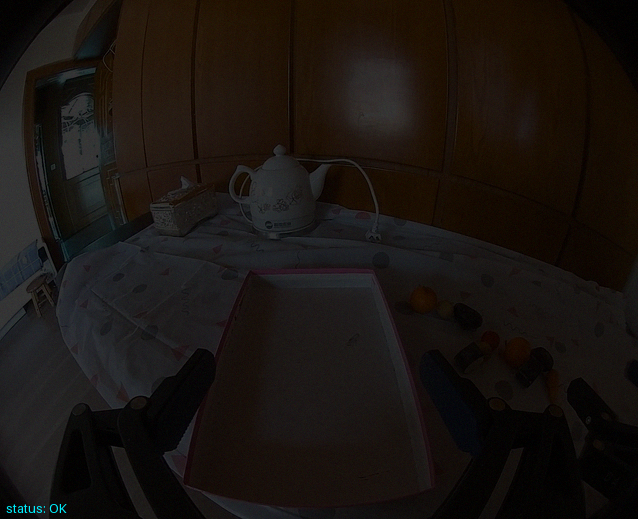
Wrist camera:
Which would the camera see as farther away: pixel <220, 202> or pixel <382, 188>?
pixel <220, 202>
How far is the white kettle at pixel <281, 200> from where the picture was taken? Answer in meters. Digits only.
0.474
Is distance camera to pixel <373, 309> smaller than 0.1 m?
No
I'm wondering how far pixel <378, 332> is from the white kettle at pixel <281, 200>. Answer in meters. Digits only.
0.325
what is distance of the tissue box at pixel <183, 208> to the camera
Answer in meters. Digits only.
0.535
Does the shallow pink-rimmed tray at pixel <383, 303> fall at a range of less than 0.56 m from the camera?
Yes
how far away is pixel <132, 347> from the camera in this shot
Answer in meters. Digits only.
0.251
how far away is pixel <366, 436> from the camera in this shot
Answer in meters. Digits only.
0.182
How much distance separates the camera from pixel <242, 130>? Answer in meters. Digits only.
0.589
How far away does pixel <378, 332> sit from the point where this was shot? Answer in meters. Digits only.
0.289
